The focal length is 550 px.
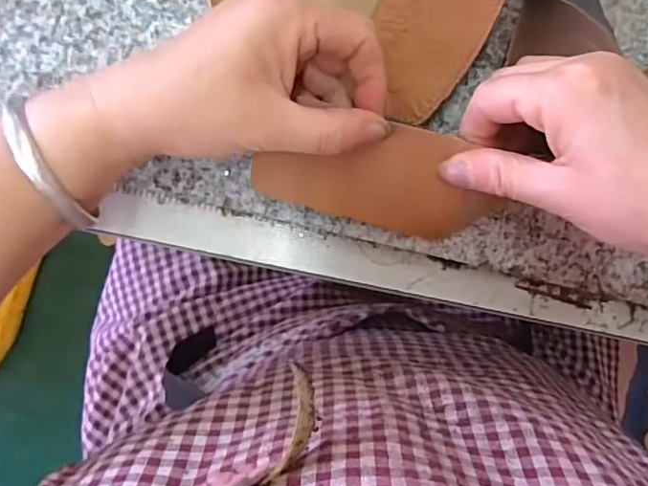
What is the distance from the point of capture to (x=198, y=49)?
0.707 ft

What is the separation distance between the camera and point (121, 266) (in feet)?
1.704

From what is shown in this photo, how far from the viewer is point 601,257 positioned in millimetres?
284

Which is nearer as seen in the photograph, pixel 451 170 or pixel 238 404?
pixel 451 170

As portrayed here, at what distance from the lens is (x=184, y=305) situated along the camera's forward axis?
47.8 cm

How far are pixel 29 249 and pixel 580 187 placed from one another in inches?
8.85

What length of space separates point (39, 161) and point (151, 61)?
58mm

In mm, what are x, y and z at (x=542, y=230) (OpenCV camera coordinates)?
(117, -7, 284)

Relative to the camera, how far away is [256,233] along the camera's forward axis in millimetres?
311

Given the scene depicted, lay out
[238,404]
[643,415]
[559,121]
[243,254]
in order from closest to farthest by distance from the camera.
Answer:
[559,121]
[238,404]
[243,254]
[643,415]

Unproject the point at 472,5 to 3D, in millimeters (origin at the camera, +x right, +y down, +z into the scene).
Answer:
(69, -110, 242)

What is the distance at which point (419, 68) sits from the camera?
0.866ft

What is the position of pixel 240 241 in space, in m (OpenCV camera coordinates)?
(-0.044, -0.002, 0.311)

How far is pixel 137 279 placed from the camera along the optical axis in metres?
0.513

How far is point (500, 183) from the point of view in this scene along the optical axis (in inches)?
8.87

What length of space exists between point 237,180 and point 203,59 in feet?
0.268

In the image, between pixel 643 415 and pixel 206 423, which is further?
pixel 643 415

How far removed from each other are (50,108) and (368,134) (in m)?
0.127

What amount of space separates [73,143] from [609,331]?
0.288m

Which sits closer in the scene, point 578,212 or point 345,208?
point 578,212

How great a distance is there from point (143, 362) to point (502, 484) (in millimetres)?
326

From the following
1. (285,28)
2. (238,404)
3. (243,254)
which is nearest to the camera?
(285,28)

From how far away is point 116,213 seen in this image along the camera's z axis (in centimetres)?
31.3
